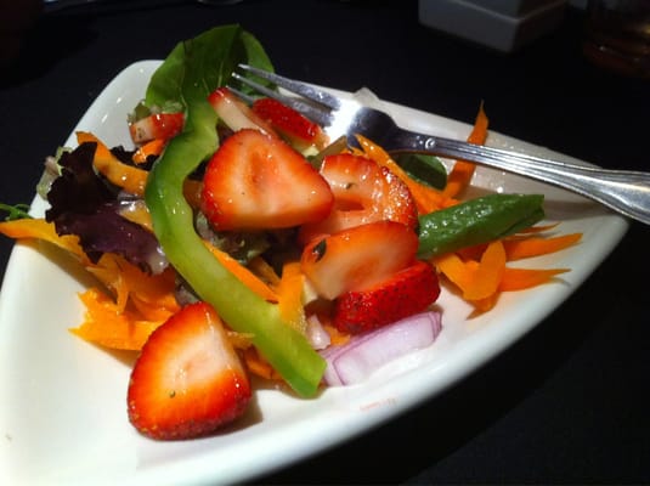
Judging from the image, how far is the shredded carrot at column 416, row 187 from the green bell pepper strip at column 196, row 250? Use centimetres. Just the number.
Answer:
7.7
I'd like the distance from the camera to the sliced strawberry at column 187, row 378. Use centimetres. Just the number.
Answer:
25.9
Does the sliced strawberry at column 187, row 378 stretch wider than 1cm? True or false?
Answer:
True
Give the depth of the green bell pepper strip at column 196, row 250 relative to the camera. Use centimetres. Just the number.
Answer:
28.0
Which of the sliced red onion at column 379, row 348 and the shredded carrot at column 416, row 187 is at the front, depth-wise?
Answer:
sliced red onion
